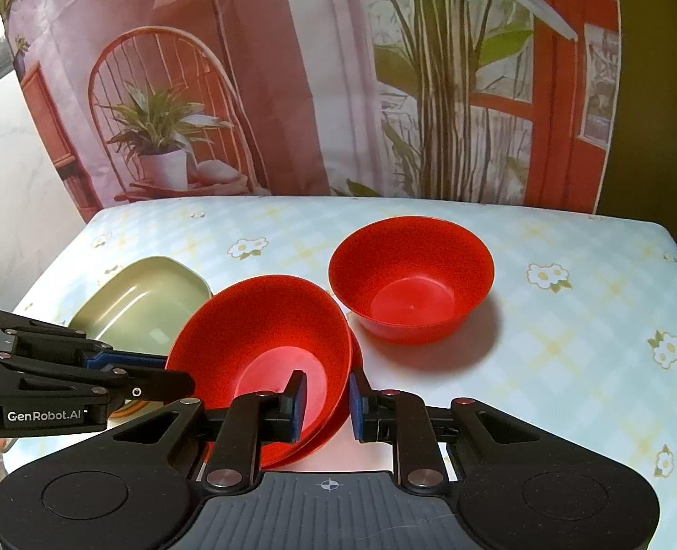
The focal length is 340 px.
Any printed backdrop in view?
yes
